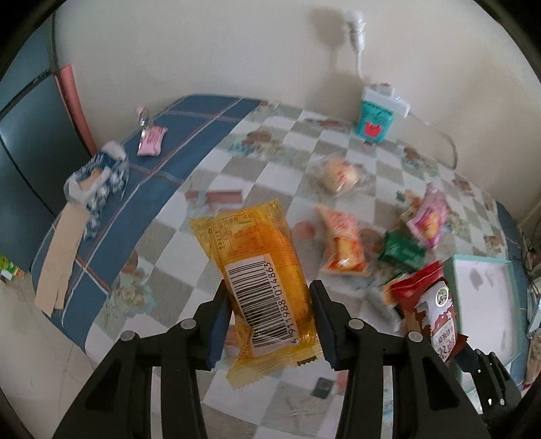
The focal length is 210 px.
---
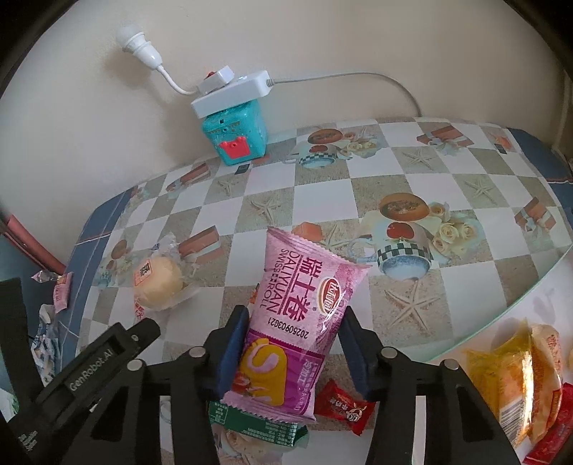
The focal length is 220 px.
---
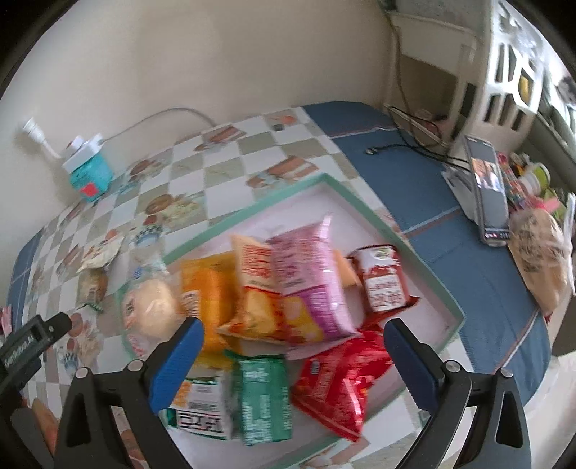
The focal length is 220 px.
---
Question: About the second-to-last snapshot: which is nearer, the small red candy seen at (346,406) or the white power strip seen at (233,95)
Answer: small red candy

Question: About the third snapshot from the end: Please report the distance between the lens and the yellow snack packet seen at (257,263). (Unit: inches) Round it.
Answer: 4

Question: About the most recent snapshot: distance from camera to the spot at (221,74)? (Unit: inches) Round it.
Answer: 13

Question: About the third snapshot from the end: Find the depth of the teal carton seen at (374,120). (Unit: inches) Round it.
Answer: 15

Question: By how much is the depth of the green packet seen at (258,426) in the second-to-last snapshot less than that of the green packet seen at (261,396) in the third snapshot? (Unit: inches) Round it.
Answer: 1

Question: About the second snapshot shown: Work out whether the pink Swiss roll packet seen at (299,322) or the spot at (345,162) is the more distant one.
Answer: spot at (345,162)

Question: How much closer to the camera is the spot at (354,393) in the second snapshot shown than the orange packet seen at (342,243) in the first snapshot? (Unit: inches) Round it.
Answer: 4

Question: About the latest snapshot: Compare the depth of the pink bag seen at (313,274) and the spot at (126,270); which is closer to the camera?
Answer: pink bag seen at (313,274)

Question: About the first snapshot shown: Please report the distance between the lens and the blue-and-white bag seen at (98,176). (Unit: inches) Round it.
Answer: 11

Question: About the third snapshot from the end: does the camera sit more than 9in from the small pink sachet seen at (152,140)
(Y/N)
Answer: Y

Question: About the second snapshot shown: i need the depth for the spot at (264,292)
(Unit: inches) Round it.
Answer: 4

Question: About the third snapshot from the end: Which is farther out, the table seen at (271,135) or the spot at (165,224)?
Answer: table seen at (271,135)

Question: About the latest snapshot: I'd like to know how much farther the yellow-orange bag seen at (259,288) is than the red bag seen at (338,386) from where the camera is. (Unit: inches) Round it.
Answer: 2

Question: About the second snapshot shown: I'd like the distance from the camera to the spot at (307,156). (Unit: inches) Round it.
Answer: 11

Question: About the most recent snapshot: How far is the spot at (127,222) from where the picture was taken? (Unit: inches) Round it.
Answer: 11

